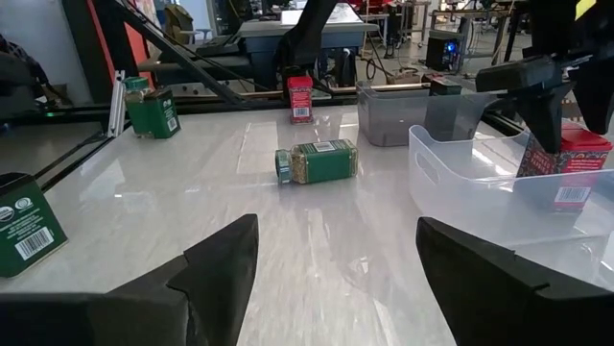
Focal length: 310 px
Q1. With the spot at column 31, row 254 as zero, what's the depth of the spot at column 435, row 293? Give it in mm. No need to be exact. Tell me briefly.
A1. Roughly -197 millimetres.

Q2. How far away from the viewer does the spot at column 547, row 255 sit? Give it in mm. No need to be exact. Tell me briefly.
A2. Roughly 271 millimetres from the viewpoint.

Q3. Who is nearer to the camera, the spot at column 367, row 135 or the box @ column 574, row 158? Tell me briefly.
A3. The closer one is the box @ column 574, row 158.

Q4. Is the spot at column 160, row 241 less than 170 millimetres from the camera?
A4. No.

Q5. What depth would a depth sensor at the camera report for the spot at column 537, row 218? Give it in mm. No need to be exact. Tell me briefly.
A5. It's roughly 299 millimetres from the lens.

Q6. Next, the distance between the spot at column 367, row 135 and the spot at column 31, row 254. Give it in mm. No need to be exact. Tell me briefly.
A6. My estimate is 443 millimetres.

